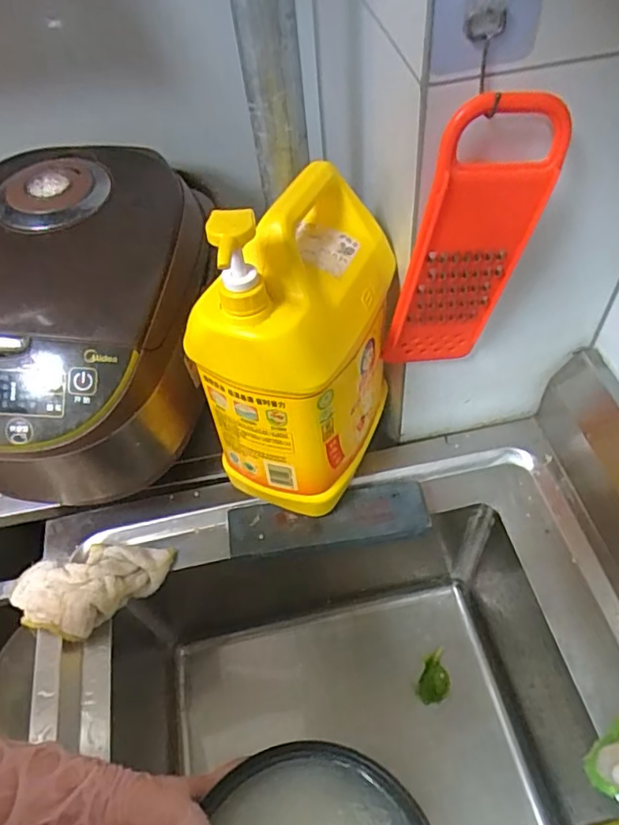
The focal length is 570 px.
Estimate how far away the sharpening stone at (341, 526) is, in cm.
58.4
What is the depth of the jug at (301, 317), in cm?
49.9
